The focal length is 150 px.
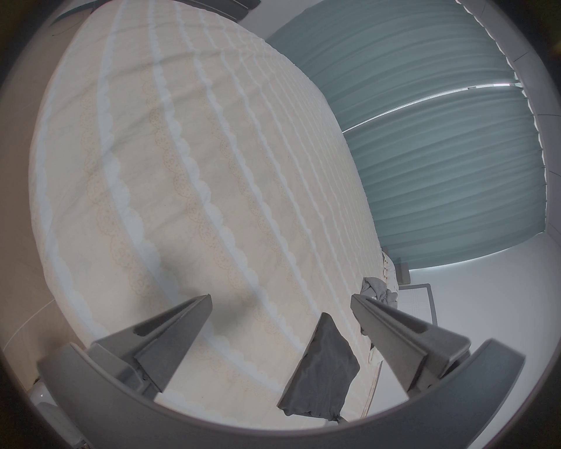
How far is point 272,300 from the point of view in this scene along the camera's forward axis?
19.3 cm

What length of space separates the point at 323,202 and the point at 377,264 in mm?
885

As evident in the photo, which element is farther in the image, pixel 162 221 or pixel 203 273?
pixel 203 273

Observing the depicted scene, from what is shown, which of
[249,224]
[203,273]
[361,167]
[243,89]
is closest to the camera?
[203,273]

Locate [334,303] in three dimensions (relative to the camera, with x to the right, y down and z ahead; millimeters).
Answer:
(130, 191, 328)

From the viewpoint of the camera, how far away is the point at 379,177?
4.315ft

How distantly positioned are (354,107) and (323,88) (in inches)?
15.21

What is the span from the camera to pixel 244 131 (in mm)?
217

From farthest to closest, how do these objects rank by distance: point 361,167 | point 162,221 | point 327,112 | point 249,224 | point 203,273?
point 361,167, point 327,112, point 249,224, point 203,273, point 162,221

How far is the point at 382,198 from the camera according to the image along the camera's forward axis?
137.5 centimetres

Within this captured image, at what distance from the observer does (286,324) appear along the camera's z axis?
202mm

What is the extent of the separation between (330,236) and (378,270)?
2.795 ft

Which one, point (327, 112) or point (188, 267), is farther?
point (327, 112)

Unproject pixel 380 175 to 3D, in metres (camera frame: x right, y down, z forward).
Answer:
(0.997, -0.489, 1.302)

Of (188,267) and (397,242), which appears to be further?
(397,242)

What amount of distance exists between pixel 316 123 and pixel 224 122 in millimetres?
481

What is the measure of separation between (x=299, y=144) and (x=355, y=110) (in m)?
1.390

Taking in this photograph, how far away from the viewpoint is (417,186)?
1.131m

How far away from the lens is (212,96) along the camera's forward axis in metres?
0.176

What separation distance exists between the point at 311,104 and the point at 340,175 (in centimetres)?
35.2

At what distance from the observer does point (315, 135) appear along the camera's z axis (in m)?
0.471

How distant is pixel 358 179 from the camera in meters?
1.046

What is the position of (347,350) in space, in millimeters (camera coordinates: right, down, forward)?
(164, 309, 284)
